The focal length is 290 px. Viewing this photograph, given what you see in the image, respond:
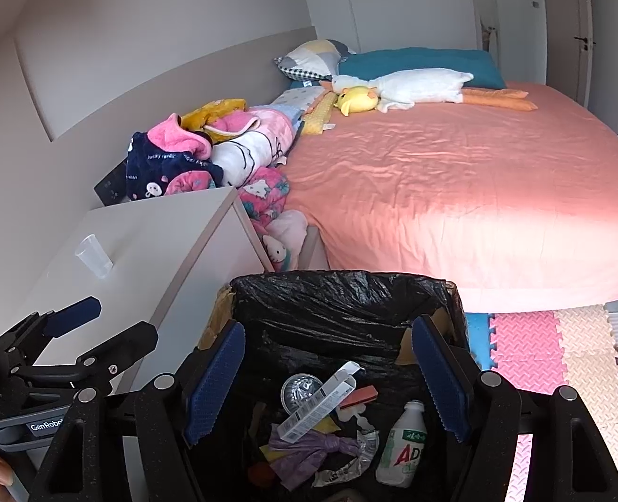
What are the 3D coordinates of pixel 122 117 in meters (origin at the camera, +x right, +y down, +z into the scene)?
(-0.558, -0.389, 0.660)

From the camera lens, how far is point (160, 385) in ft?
0.243

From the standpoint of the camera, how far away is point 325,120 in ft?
4.156

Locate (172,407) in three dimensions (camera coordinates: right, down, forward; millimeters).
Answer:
(-41, 46, 70)

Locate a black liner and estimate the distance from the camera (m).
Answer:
(342, 295), 0.378 m

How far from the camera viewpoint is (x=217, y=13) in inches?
38.26

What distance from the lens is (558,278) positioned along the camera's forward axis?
25.99 inches

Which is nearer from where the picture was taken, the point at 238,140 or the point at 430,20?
the point at 238,140

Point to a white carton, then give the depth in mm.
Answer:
[319,406], 379 mm

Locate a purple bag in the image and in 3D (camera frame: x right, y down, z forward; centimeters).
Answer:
[309,450], at (-0.4, 31.5, 37.9)

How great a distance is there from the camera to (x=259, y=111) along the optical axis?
98.3cm

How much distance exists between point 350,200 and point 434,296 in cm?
53.4

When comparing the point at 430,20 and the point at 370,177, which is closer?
the point at 370,177

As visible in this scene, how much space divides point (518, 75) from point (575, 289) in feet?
11.729

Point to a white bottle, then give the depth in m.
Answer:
[401,450], 0.321 m

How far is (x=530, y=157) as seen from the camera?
75.6cm

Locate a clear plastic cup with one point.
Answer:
(94, 257)

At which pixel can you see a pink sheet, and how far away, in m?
(470, 186), 0.735 m

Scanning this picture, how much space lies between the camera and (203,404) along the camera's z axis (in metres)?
0.077

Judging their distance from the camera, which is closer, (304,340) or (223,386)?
(223,386)

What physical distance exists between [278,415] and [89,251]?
39.8cm

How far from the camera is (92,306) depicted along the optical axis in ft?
0.639

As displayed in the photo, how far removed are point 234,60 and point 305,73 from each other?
56.0 cm
